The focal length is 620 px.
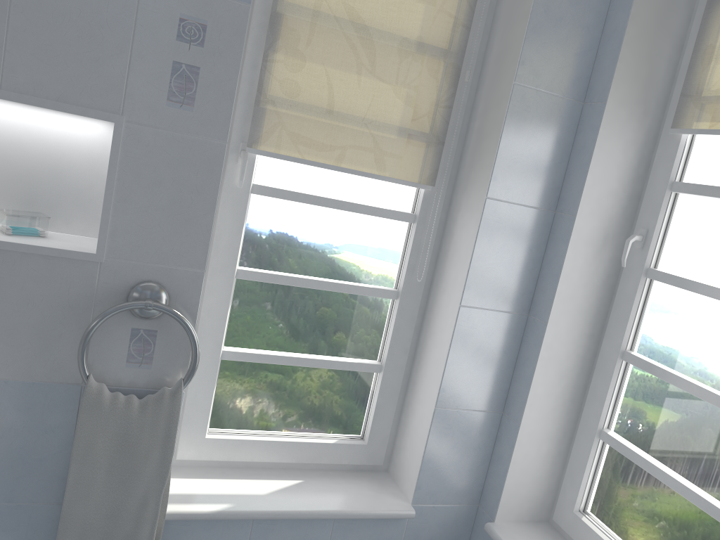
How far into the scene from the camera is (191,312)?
1626 millimetres

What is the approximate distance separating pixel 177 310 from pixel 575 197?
118 cm

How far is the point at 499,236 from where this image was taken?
188cm

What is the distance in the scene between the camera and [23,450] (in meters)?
1.57

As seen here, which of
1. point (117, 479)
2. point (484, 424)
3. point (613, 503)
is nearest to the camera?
point (117, 479)

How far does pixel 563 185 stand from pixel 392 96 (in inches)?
23.1

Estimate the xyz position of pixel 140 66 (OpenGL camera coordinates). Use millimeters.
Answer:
(-512, 476, -1458)

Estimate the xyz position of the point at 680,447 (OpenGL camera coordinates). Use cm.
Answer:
(84, -47, -164)

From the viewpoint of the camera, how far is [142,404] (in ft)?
5.18

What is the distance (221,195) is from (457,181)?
2.46 ft

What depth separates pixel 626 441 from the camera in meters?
1.81

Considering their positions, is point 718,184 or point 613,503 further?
point 613,503

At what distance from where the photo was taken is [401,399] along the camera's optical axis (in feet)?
7.02

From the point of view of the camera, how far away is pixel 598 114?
5.91 feet

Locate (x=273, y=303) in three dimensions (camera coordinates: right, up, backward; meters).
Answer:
(-0.26, -0.10, -1.91)

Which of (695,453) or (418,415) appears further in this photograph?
(418,415)

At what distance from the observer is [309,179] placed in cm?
186

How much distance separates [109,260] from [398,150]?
34.8 inches

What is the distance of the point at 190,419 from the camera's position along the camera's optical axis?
1.89 m

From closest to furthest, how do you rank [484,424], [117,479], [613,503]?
[117,479], [613,503], [484,424]

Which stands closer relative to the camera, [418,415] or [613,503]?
[613,503]

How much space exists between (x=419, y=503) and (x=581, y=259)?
3.02 ft

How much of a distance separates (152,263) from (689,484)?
1.48 m
